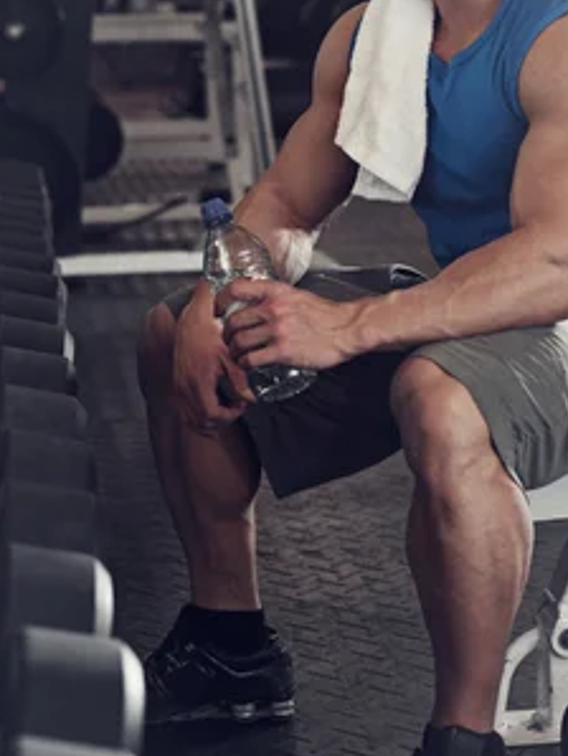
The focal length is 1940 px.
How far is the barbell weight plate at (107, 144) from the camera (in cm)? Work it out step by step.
Edge pixels: (97, 97), (92, 182)
Real size ≈ 24.7 cm
Size in the image = sqrt((97 - 92)^2 + (182 - 97)^2) = 85 px
Distance from the camera = focal length * real size / size in the image = 1940 * 24.7 / 85 = 563.7 cm
